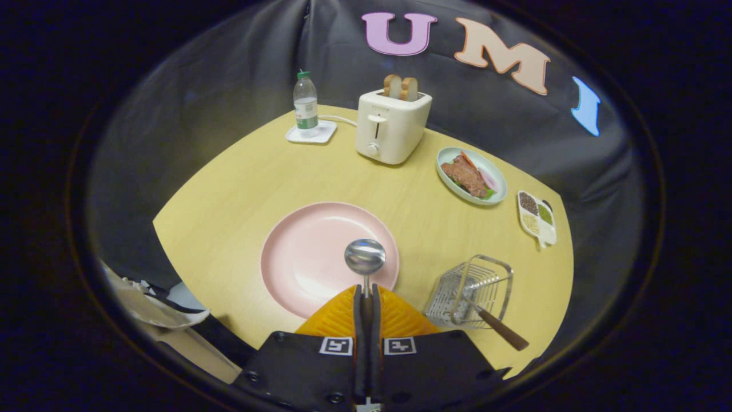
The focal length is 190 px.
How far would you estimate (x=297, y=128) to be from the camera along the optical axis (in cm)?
50.9

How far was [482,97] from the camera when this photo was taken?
42.1 centimetres

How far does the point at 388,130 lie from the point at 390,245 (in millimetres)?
251

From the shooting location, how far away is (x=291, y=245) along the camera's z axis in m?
0.280

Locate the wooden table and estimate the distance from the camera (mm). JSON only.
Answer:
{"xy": [240, 171], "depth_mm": 394}

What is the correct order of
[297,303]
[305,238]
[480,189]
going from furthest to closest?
[480,189] > [305,238] > [297,303]

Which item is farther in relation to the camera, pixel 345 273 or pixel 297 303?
pixel 345 273

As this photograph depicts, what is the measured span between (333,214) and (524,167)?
2.350ft

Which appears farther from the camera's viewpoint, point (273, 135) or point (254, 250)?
point (273, 135)

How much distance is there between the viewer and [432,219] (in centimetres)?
33.8

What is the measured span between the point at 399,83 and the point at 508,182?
1.388 feet

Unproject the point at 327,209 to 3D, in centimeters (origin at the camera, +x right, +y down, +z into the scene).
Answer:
(-7.1, -0.8, 31.3)

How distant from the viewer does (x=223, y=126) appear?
1.894ft

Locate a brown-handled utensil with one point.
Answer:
[496,326]

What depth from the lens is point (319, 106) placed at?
0.656 meters

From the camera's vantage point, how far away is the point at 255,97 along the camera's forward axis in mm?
604

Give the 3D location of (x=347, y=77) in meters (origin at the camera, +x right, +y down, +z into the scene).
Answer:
(-0.091, -0.644, 0.571)

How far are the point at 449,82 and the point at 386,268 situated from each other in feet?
2.208

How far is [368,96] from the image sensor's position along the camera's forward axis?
312 millimetres

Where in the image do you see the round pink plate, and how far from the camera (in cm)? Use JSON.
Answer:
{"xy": [309, 257], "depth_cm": 27.3}
